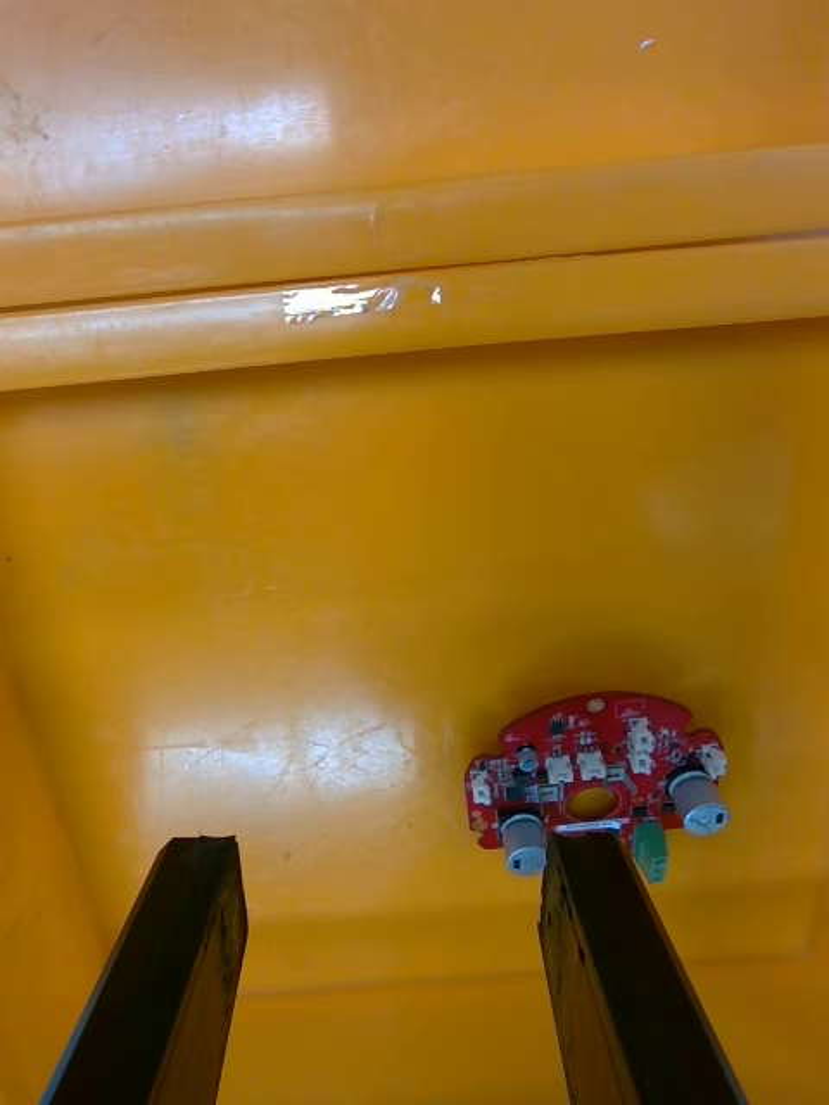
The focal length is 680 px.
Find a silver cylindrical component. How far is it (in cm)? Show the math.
Position in the image: (525, 841)
Edge pixels: (523, 814), (523, 874)
Apparent span = 874 − 814 = 60 px
True span ≈ 2.0 cm
Depth = focal length × true span ÷ apparent span = 680 × 2.0 ÷ 60 = 22.7 cm
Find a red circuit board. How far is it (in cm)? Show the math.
Position in the image: (638, 746)
Edge pixels: (466, 773), (701, 764)
Apparent span = √((701 − 466)² + (773 − 764)²) = 235 px
True span ≈ 8.4 cm
Depth = focal length × true span ÷ apparent span = 680 × 8.4 ÷ 235 = 24.3 cm
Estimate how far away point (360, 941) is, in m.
0.281
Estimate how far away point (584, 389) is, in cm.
20.2
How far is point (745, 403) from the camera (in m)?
0.204
